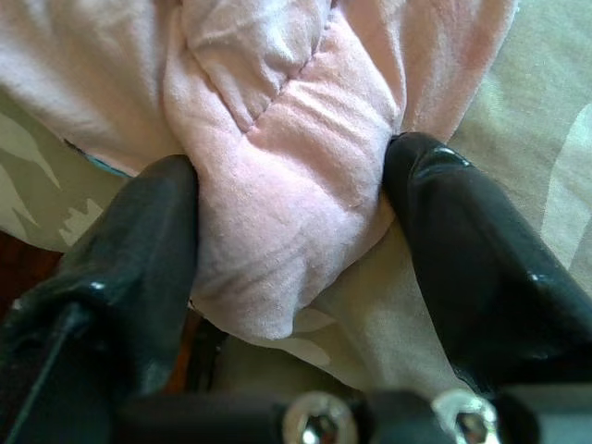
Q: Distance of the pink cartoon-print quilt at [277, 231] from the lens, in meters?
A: 0.081
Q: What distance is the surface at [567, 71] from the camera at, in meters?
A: 0.090
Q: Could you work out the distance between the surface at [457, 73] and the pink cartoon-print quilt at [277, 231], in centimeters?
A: 6.3
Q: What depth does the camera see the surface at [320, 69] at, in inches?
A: 3.4
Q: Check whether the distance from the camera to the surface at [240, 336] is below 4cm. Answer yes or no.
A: no
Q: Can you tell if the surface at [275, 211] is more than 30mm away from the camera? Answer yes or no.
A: yes
